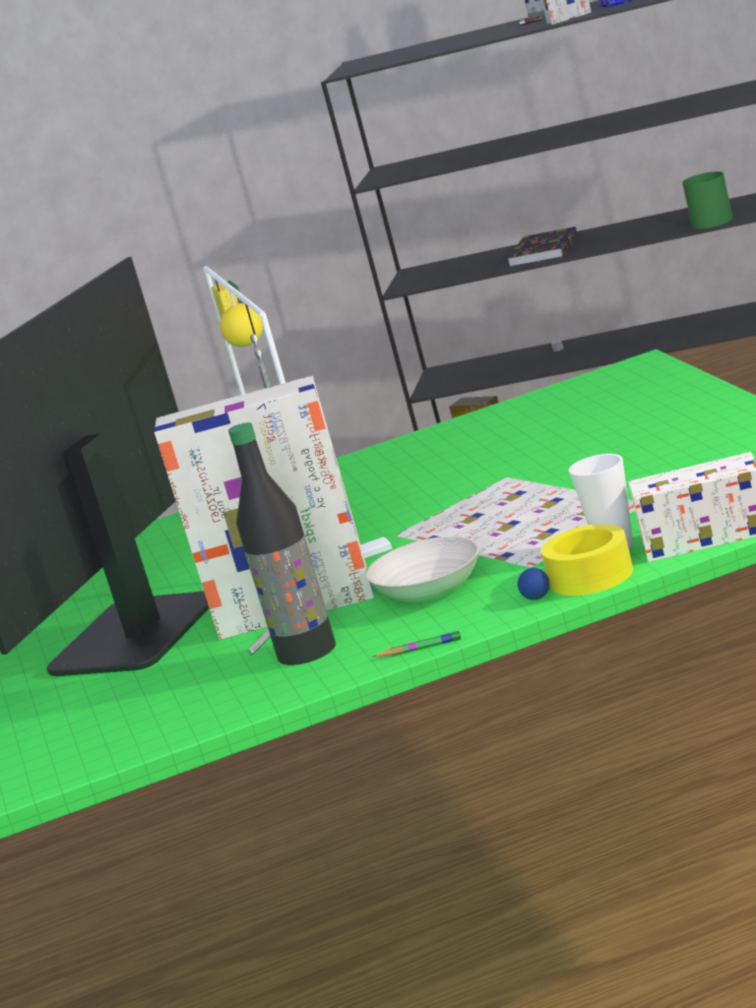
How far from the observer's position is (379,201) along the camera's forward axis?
439.0 cm

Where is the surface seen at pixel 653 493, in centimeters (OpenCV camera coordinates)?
(33.6, -1.3, 247.2)

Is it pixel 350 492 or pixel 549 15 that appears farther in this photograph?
pixel 549 15

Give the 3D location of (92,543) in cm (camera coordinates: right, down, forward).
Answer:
(-37.3, 5.2, 264.4)

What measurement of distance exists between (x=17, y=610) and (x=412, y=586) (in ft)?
1.599

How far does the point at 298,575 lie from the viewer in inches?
96.51

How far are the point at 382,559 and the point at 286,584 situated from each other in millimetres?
216

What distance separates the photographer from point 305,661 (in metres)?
2.482

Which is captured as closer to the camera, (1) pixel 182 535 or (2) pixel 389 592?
(2) pixel 389 592

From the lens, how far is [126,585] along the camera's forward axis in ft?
8.727

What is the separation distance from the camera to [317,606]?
247.6cm

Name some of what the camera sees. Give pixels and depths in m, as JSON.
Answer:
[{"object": "bowl", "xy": [424, 569], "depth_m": 2.638}]

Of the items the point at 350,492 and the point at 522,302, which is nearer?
the point at 350,492

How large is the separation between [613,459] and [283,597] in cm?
45.7

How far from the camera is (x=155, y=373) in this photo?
9.287 feet

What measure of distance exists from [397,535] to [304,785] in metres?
1.117

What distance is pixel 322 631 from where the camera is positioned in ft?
8.148

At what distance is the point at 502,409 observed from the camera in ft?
10.611
